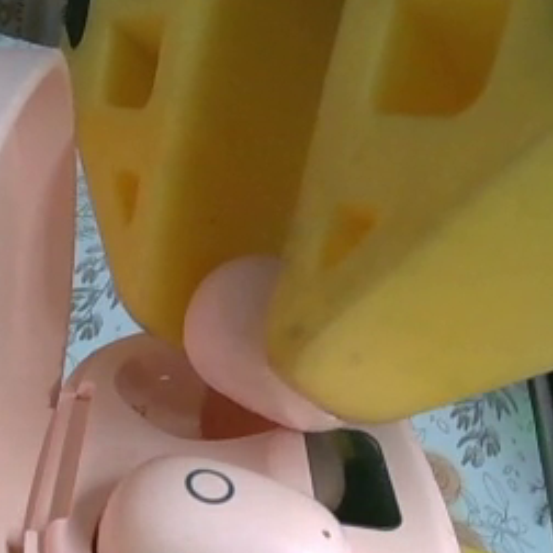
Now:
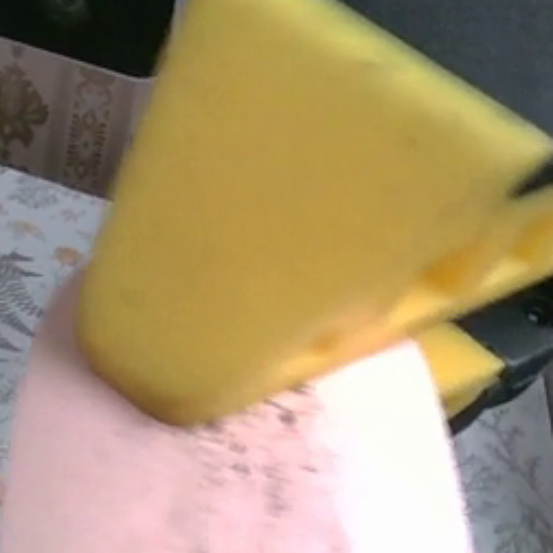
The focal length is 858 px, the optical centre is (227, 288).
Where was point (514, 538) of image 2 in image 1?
hidden
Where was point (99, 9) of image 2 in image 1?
moved
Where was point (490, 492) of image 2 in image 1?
hidden
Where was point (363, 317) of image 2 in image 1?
moved
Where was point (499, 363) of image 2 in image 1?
moved
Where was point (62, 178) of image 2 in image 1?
out of view
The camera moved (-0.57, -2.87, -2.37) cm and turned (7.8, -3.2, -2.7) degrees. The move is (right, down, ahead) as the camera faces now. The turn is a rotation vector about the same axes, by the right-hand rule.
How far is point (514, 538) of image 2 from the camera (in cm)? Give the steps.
Match in image 1: hidden, so can't triangulate
Depth by eye ≈ 46.8 cm
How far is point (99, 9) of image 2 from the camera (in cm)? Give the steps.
Match in image 1: it moved, so can't triangulate
Depth by eye ≈ 15.4 cm
